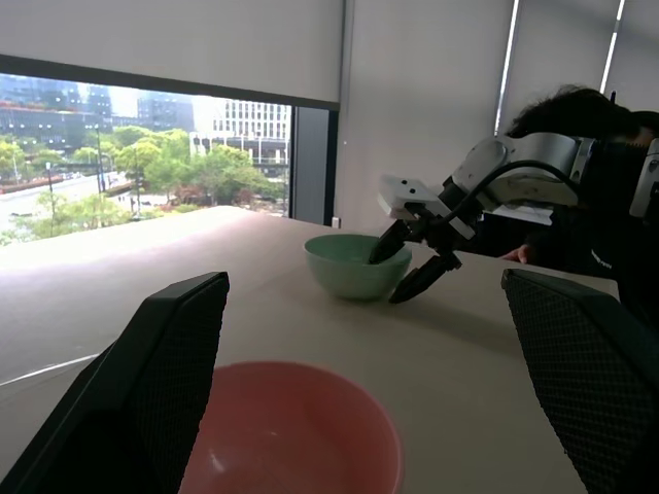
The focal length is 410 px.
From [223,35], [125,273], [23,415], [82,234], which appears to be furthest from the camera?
[223,35]

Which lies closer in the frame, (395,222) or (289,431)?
(289,431)

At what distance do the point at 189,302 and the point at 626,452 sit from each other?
0.247 ft

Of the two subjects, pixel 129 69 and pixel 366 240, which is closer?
pixel 366 240

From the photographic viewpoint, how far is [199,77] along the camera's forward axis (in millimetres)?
890

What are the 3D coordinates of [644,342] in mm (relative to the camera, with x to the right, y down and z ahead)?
(48, 15, 65)

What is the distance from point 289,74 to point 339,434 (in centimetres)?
102.4

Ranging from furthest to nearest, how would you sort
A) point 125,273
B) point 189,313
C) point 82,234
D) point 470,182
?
1. point 82,234
2. point 125,273
3. point 470,182
4. point 189,313

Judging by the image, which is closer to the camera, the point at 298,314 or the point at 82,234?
the point at 298,314

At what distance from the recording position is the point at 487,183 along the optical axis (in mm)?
371

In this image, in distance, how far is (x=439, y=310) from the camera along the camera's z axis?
0.452 m

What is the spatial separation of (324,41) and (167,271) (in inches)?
34.76

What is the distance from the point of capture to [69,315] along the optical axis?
41.7cm

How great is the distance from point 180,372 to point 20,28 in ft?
2.621

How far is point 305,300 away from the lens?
468 mm

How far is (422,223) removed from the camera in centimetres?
40.5

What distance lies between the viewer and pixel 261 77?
3.335 feet

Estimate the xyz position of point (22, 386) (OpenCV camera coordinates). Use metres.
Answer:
(-0.229, 0.103, 0.308)

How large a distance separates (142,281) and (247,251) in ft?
0.541

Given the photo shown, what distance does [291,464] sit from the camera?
0.237m

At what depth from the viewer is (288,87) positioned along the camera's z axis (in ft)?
3.602

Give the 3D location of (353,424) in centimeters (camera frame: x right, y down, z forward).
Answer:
(1.2, 9.6, 22.7)

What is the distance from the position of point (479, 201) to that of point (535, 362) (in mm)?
328
